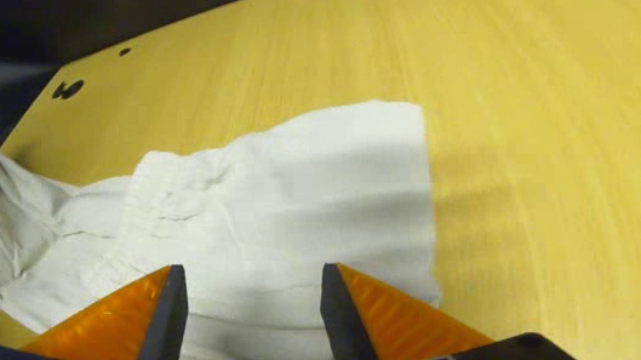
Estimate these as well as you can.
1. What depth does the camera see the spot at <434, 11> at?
Close to 39.4 cm.
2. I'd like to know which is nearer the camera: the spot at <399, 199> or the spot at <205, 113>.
Should be the spot at <399, 199>.
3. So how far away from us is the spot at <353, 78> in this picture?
35.8 cm or so.
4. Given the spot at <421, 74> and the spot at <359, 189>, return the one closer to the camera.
The spot at <359, 189> is closest.
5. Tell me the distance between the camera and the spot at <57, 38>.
I'd estimate 52.9 cm.
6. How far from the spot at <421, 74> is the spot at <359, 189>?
Somewhere around 14.6 cm.
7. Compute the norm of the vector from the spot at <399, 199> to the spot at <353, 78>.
Roughly 16.1 cm in a straight line.
